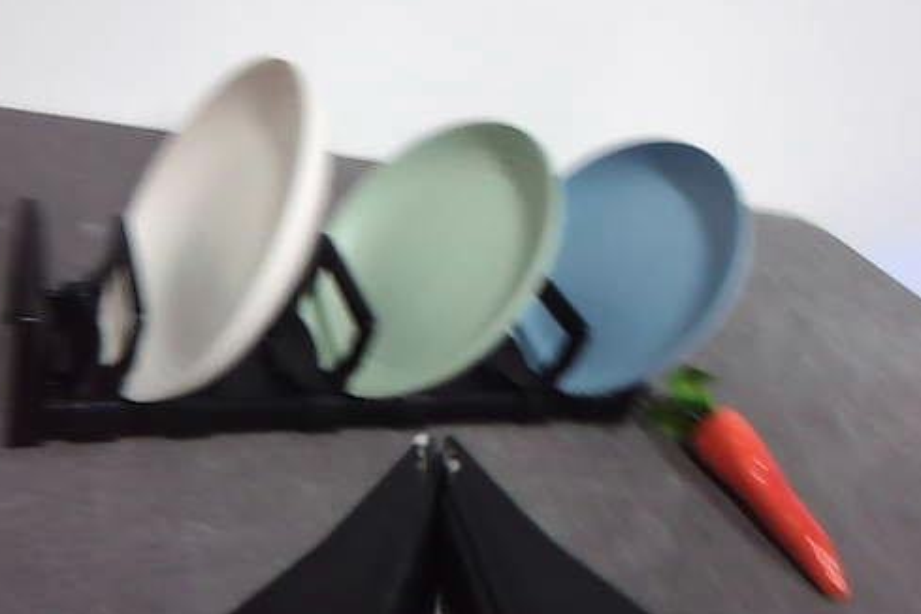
The lateral move that lines the hand up with the rack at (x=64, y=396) is 188 millimeters left.
The approach-axis offset between the TCP and the rack is 275 millimeters.
For the fingertips to be even with the green plate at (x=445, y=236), the arm must advance 423 millimeters.
The side-to-side move that centers the gripper on the green plate is 6 millimeters right.
